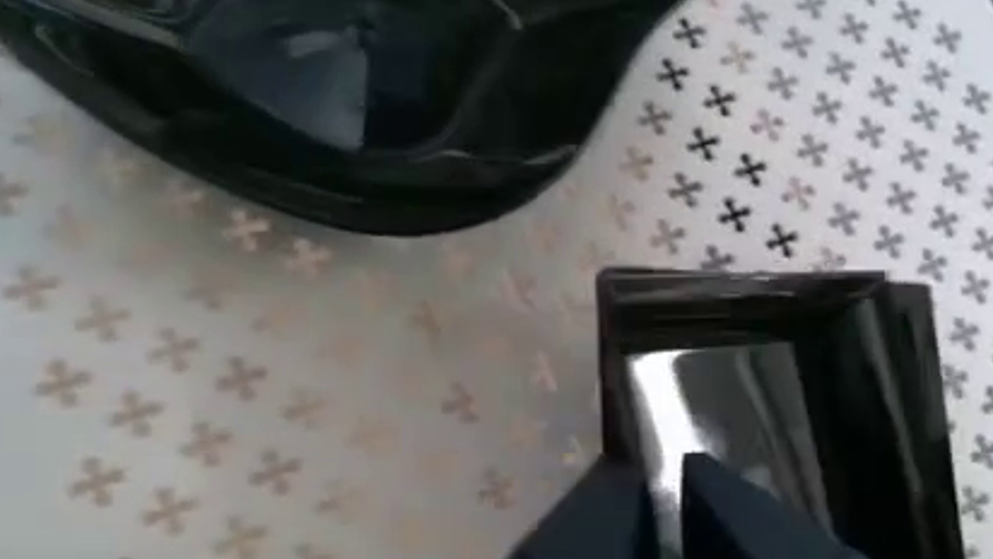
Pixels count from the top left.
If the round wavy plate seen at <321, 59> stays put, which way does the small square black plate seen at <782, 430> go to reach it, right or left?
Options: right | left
left
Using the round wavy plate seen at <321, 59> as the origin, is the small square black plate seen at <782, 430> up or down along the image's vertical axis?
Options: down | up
down
